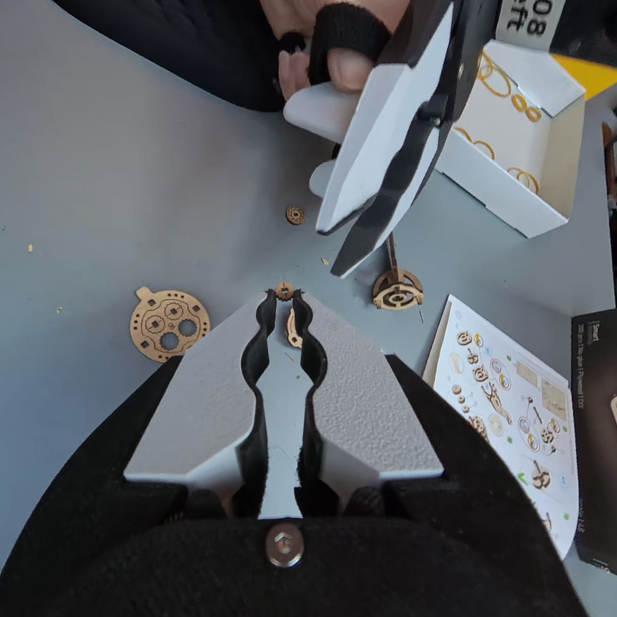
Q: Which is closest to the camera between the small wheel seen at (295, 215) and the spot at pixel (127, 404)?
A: The spot at pixel (127, 404).
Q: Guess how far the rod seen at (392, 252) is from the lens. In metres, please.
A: 0.236 m.
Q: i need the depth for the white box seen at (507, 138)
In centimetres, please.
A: 34.9 cm.
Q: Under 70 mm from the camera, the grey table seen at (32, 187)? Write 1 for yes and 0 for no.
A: 0
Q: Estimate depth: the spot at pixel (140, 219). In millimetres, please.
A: 181 mm.
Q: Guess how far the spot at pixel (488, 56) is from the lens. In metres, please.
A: 0.367 m.
